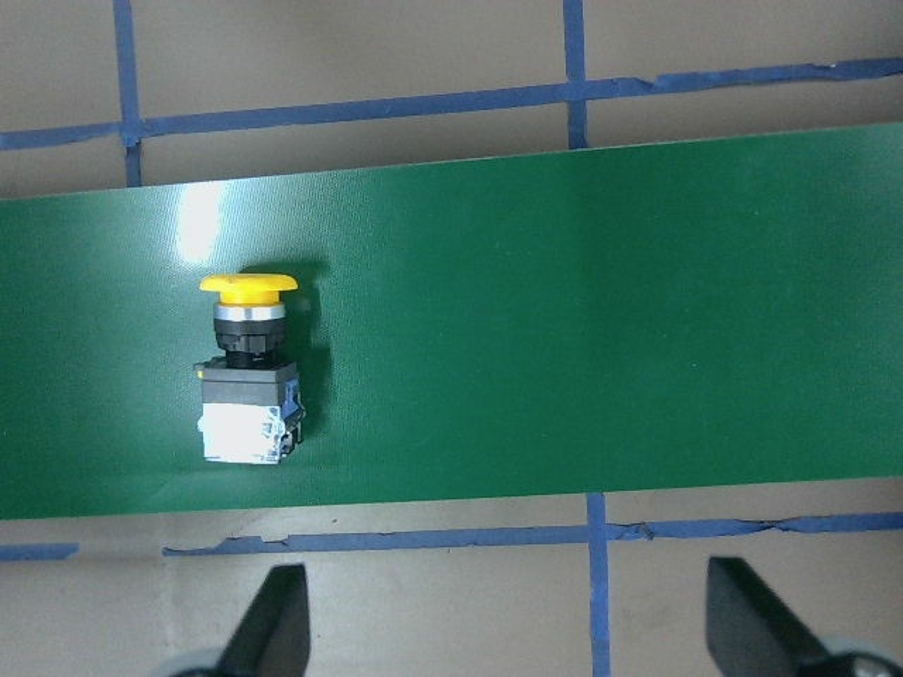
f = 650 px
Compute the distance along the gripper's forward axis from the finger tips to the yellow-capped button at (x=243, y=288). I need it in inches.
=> 4.8 in.
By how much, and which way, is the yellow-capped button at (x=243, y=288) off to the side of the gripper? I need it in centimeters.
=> 10.1 cm left.
